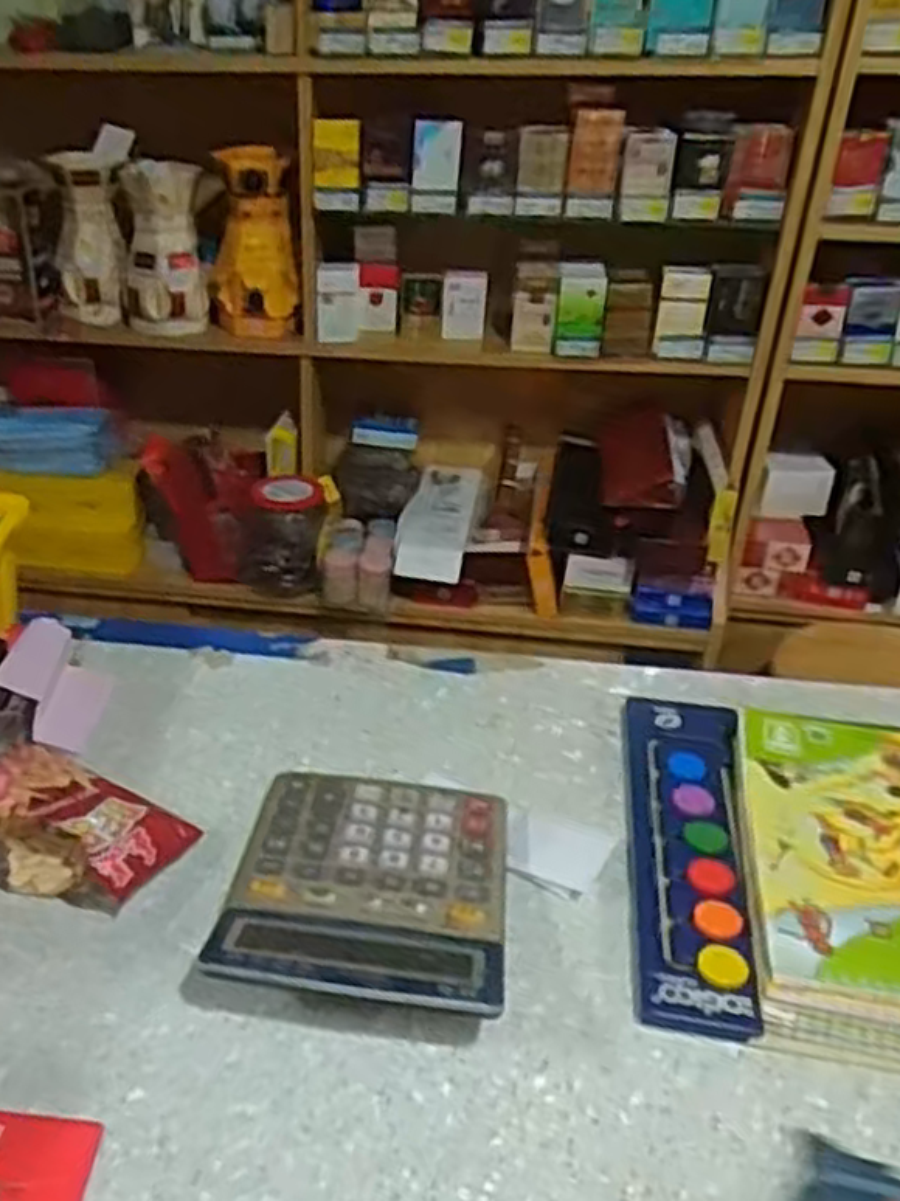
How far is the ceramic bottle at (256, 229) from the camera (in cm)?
141.6
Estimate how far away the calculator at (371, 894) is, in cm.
61.5
